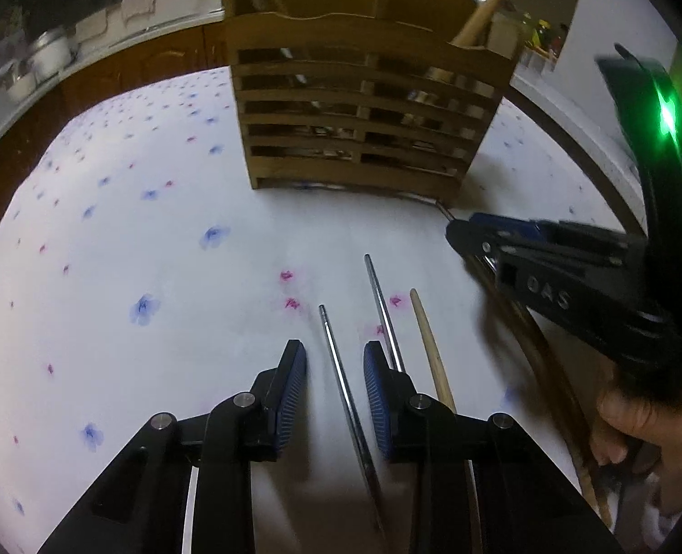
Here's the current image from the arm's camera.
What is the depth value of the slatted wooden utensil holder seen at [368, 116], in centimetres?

~13.3 cm.

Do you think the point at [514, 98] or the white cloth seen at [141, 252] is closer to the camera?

The white cloth seen at [141, 252].

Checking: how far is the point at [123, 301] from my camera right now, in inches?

~4.9 in.

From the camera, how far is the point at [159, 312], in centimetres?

~12.4 cm.

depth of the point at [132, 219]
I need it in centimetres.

~15.3 cm.

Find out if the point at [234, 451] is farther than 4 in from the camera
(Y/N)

N.

